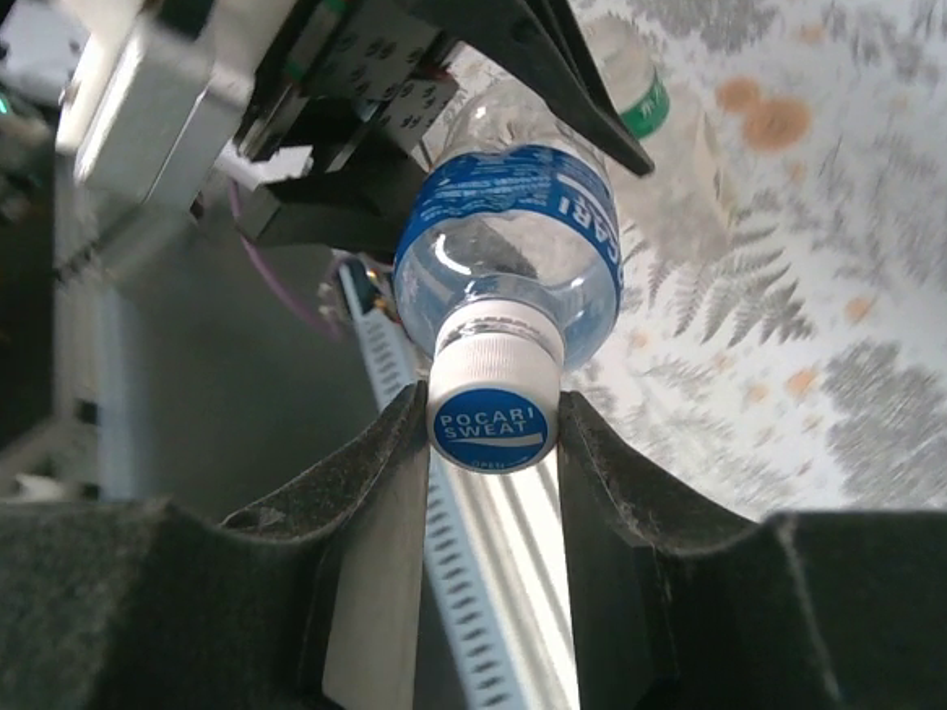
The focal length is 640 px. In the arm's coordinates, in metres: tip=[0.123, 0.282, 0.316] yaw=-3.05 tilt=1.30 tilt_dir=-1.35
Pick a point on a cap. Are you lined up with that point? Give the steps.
Cap: pixel (496, 356)
Spot straight below the gripper: (496, 399)
Error right in the picture ≈ 0.008 m
Error up in the picture ≈ 0.004 m
Picture right, in the arm's axes = (cos(yaw), sin(yaw)) = (cos(-3.05), sin(-3.05)) = (-0.996, -0.091)
Picture up, in the arm's axes = (-sin(yaw), cos(yaw)) = (0.091, -0.996)
Move = error right * picture right + error up * picture up = 0.008 * (-0.996, -0.091) + 0.004 * (0.091, -0.996) = (-0.008, -0.005) m
Goal = tip + move = (0.123, 0.282) + (-0.008, -0.005) = (0.115, 0.277) m
Distance to move = sqrt((-0.008)^2 + (-0.005)^2) = 0.009 m
Lined up (within 0.02 m)? 0.009 < 0.02, so yes
